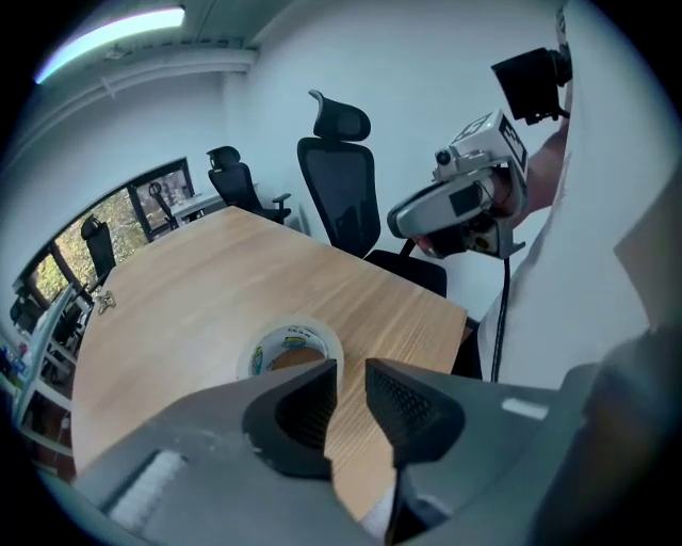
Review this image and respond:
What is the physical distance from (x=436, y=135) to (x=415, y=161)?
194 millimetres

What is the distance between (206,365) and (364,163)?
842mm

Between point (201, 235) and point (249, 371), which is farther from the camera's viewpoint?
point (201, 235)

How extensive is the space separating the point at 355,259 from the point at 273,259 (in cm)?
19.4

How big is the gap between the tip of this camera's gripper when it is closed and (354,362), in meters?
0.09

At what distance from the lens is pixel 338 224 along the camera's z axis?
0.54m

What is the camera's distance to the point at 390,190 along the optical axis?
0.96 m

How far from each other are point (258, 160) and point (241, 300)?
2073 mm

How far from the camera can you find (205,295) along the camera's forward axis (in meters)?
0.27

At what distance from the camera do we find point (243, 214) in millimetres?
659

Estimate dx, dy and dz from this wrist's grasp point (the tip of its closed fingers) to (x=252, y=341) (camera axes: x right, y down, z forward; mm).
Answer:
(-109, 19, 44)

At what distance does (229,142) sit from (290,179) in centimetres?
135.8

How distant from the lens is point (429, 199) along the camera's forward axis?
0.355 ft

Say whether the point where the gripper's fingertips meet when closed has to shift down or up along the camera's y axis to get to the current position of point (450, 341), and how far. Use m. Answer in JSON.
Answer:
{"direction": "down", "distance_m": 0.042}

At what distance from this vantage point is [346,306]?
255 millimetres

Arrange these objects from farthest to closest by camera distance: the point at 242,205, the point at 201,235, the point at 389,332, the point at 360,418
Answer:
the point at 242,205 > the point at 201,235 > the point at 389,332 > the point at 360,418

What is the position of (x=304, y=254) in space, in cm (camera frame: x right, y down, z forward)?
(-9.8, -5.1, 38.0)

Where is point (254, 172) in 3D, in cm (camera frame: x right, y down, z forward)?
(-113.3, -129.3, 165.8)

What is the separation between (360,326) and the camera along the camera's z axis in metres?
0.23

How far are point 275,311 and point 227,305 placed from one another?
99 millimetres

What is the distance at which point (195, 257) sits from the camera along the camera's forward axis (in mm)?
382

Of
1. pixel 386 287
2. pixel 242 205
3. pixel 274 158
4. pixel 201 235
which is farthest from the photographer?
pixel 274 158

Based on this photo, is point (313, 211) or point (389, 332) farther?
point (313, 211)

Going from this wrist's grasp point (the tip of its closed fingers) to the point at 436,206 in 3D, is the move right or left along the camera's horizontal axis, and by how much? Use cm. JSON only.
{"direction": "right", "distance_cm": 6.3}

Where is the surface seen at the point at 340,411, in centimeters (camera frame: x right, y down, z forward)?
(-0.5, 14.2, 13.9)

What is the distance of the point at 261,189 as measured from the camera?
1747 mm

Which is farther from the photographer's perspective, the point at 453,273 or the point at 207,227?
the point at 453,273
